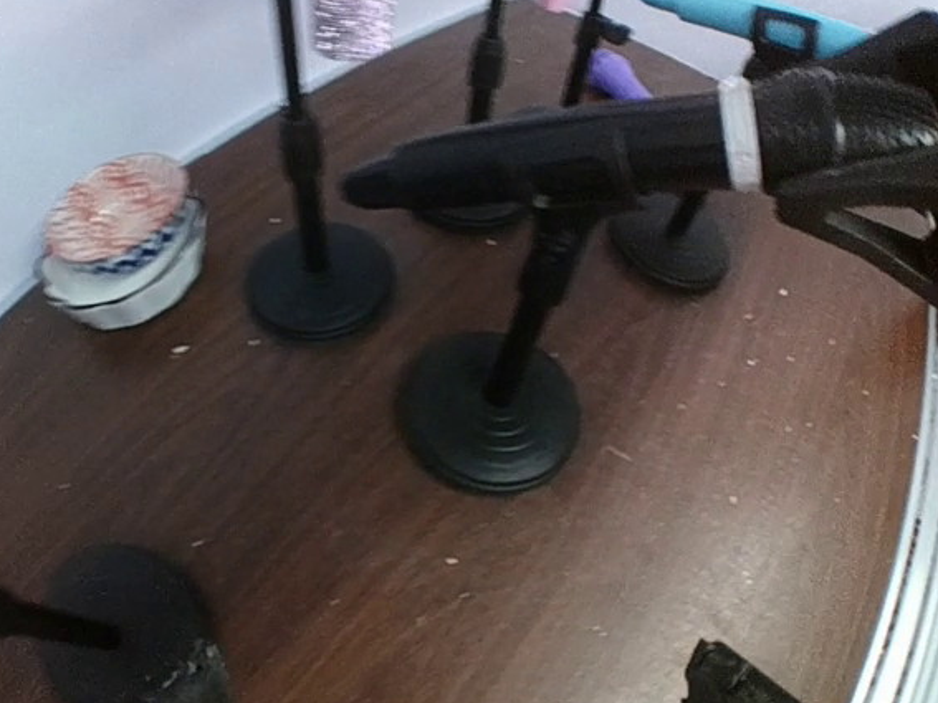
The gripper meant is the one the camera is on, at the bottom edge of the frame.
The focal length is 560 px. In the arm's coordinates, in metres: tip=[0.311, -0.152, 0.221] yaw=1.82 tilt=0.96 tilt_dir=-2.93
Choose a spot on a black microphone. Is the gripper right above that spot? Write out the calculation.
Black microphone: pixel (745, 136)
Going straight down, the gripper lands at: (433, 689)
Gap right in the image ≈ 0.083 m
Gap up in the image ≈ 0.136 m
Image right, in the arm's axes = (cos(yaw), sin(yaw)) = (cos(1.82), sin(1.82)) = (-0.247, 0.969)
Image up, in the arm's axes = (-sin(yaw), cos(yaw)) = (-0.969, -0.247)
Move = gap right × image right + gap up × image up = 0.083 × (-0.247, 0.969) + 0.136 × (-0.969, -0.247) = (-0.152, 0.047) m
New position = tip + move = (0.311, -0.152) + (-0.152, 0.047) = (0.159, -0.105) m
Distance to move = √((-0.152)² + 0.047²) = 0.159 m
Lined up (within 0.02 m)? 0.159 ≥ 0.02, so no
